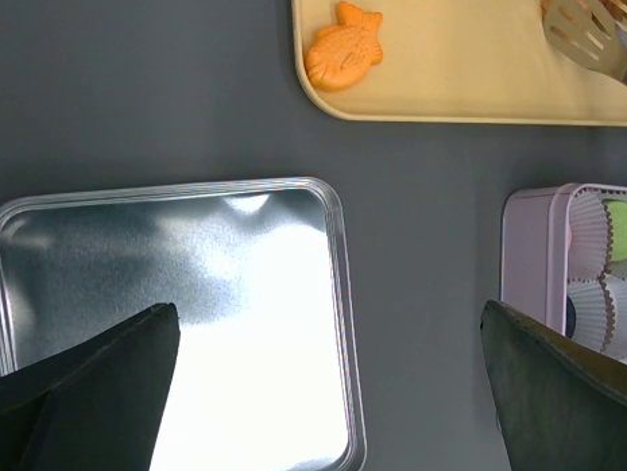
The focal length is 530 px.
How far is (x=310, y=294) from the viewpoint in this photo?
12.34 inches

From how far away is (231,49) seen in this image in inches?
11.74

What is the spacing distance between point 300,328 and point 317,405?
0.161 feet

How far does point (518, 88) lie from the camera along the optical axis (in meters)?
0.37

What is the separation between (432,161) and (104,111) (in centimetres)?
19.9

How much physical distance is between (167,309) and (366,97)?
22.2 centimetres

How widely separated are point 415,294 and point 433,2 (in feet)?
0.62

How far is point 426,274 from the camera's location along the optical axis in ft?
1.13

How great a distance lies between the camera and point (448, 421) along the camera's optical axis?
352 mm

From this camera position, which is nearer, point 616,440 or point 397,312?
point 616,440

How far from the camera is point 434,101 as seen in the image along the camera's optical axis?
1.125ft

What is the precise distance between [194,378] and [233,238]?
81 millimetres

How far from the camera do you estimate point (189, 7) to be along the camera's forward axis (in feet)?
0.95

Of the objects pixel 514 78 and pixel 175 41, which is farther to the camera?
pixel 514 78

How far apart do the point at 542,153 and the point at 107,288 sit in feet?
1.00

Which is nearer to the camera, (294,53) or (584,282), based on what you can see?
(294,53)

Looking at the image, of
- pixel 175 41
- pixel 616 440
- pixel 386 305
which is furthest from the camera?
pixel 386 305

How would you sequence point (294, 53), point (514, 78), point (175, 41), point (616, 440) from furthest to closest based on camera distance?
point (514, 78)
point (294, 53)
point (175, 41)
point (616, 440)

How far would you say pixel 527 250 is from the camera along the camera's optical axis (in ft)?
1.12

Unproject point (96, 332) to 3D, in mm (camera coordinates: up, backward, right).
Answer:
(-50, -273, -112)

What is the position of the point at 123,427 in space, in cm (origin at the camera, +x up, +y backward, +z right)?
(-4.0, -11.0, -4.0)

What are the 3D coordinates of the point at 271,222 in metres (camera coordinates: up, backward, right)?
(0.008, -0.304, -0.024)

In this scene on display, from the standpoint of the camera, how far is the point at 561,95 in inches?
14.98
